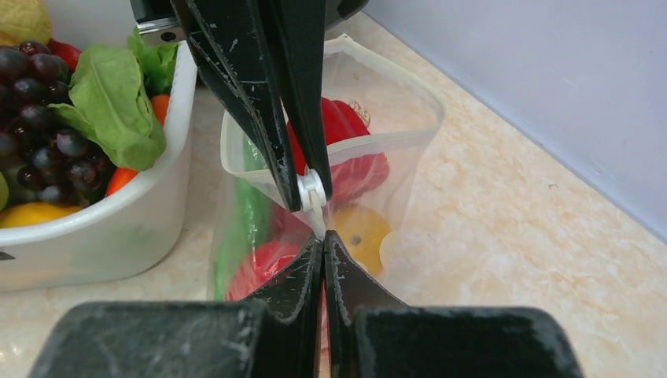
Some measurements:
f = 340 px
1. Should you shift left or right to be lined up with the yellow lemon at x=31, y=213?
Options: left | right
left
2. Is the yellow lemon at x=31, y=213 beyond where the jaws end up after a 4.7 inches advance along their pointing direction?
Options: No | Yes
No
